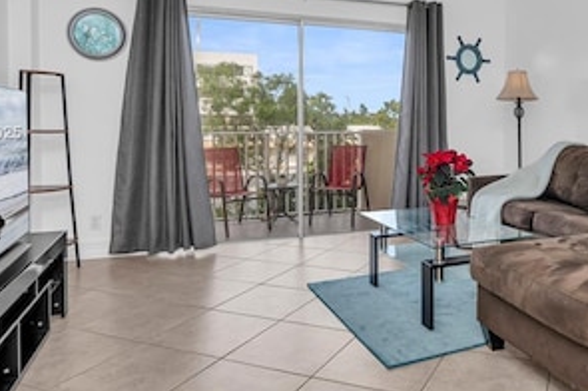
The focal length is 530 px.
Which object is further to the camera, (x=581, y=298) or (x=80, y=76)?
(x=80, y=76)

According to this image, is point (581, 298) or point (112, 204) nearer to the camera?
point (581, 298)

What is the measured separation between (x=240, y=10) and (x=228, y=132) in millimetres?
1126

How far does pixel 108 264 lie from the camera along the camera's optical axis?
4.22 metres

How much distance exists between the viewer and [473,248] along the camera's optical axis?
2572mm

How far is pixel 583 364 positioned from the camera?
5.42 feet

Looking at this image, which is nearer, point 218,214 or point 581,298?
point 581,298

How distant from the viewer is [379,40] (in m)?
4.92

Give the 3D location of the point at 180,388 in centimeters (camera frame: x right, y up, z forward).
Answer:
(-40, -73, 228)

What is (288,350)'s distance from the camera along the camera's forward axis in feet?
8.32

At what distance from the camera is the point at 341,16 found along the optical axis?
15.2 ft

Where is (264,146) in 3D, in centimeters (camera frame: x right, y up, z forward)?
(-24, 48, 512)

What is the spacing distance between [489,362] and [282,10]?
3346 millimetres

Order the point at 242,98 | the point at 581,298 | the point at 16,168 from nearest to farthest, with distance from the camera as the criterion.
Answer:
the point at 581,298, the point at 16,168, the point at 242,98

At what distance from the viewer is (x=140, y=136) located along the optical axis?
167 inches

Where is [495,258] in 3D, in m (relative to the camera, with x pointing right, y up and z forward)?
(0.86, -0.27, 2.16)

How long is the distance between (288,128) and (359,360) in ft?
9.24

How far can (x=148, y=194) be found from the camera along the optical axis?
14.1ft

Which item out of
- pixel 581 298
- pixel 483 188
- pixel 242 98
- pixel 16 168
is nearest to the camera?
pixel 581 298

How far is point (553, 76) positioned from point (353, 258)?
2434 millimetres

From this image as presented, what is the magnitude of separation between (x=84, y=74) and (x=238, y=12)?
1241 mm

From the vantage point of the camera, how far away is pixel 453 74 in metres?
4.97

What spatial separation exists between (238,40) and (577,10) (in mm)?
2936
